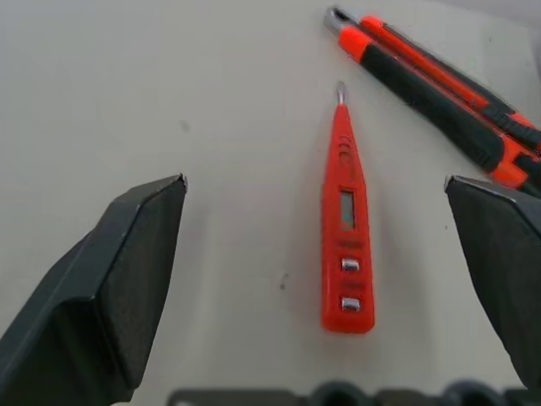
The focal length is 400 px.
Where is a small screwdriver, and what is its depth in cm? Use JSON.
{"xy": [346, 256], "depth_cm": 13.2}
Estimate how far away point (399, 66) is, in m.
0.202
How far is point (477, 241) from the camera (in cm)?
8.7
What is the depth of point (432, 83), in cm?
20.1
